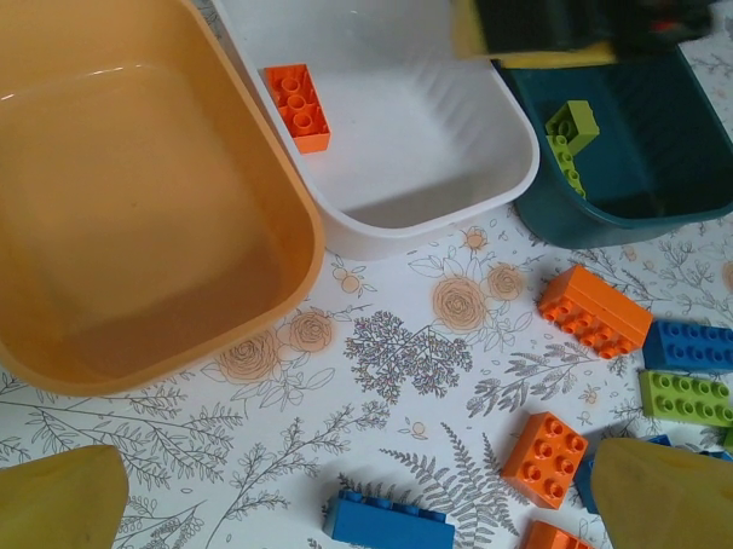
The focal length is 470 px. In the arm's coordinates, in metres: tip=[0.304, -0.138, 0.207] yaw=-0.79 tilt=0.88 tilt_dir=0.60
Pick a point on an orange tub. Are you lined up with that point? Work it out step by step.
Orange tub: at (117, 218)
Going straight down, the gripper lands at: (286, 484)
Error right in the picture: about -0.115 m
Error up in the picture: about 0.156 m
Picture right, in the arm's axes = (cos(yaw), sin(yaw)) = (cos(-0.79), sin(-0.79)) = (0.704, -0.710)
Picture up, in the arm's axes = (-sin(yaw), cos(yaw)) = (0.710, 0.704)
Move = error right * picture right + error up * picture up = -0.115 * (0.704, -0.710) + 0.156 * (0.710, 0.704) = (0.030, 0.191) m
New position = tip + move = (0.304, -0.138) + (0.030, 0.191) = (0.334, 0.053) m
Length of the move = sqrt(0.030^2 + 0.191^2) = 0.193 m
Lined up (within 0.02 m)? 0.193 >= 0.02, so no
